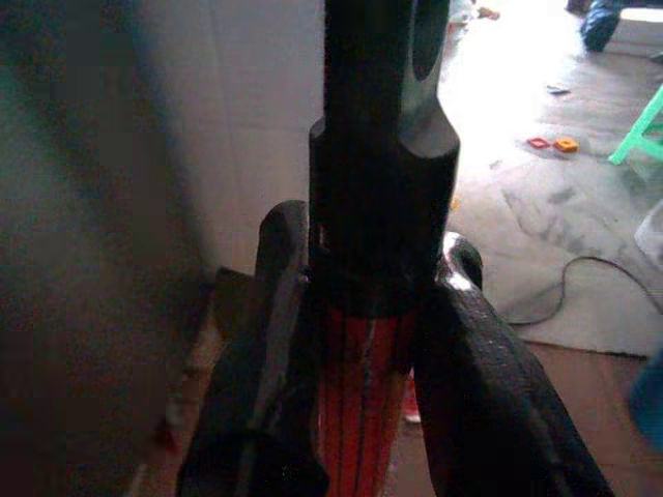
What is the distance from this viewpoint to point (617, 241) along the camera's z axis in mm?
1298

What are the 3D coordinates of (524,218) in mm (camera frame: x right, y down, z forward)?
(619, -92, 1374)

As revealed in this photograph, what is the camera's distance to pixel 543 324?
1.051m

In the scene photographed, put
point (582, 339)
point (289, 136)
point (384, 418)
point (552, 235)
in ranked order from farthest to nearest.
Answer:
point (552, 235) → point (582, 339) → point (289, 136) → point (384, 418)

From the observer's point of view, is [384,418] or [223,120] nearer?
[384,418]

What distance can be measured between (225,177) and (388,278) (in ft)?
2.717

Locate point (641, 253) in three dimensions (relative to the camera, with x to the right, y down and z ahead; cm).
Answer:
(91.7, 1.8, 125.6)

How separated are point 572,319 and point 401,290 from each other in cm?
117.0

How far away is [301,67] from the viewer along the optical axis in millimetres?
667

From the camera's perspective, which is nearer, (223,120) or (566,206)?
(223,120)

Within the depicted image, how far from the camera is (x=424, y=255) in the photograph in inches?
2.72

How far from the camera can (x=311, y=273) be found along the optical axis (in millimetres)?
76

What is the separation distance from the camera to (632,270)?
1204 mm

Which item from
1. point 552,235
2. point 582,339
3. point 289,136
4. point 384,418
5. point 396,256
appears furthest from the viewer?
point 552,235

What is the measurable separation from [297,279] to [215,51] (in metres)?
0.710

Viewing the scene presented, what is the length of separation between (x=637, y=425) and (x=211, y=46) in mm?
1092

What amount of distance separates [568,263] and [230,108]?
1.028 metres

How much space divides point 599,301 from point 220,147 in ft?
3.366

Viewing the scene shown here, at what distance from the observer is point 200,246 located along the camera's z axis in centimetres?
93.8

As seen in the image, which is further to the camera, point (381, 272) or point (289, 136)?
point (289, 136)

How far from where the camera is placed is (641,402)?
33.82 inches

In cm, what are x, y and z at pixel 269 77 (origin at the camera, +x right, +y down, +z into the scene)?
(-10.6, -27.9, 69.0)

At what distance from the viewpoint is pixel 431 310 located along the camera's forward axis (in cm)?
7.9
